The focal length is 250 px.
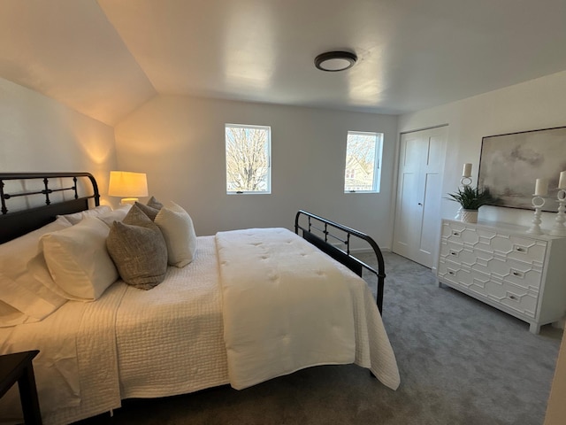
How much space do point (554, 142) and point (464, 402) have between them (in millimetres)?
2507

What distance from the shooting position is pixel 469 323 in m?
2.40

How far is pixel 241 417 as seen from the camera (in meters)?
1.44

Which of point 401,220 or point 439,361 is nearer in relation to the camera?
point 439,361

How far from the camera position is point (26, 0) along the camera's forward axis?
1239mm

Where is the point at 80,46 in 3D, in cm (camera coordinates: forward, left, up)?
(169, 138, 113)

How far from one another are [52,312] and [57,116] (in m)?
1.67

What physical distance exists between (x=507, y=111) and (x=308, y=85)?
87.8 inches

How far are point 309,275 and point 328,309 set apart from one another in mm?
227

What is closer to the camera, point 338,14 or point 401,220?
point 338,14

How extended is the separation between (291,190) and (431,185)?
2.11 metres

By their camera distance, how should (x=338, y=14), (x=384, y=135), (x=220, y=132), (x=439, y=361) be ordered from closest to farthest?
(x=338, y=14) → (x=439, y=361) → (x=220, y=132) → (x=384, y=135)

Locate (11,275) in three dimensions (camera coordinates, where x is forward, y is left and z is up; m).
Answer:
(1.18, 1.28, -0.30)

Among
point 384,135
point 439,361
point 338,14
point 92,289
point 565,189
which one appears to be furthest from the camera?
point 384,135

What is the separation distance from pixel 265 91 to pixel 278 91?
152 millimetres

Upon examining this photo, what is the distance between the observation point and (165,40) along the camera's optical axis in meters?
1.90

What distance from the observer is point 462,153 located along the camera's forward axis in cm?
324

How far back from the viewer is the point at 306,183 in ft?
13.1

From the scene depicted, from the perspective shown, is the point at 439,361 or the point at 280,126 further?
the point at 280,126

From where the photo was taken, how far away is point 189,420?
142cm

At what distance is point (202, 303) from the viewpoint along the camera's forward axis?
4.53ft

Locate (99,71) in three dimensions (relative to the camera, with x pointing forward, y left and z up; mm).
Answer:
(2045, 1508, 1160)

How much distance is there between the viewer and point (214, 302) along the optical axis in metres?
1.40
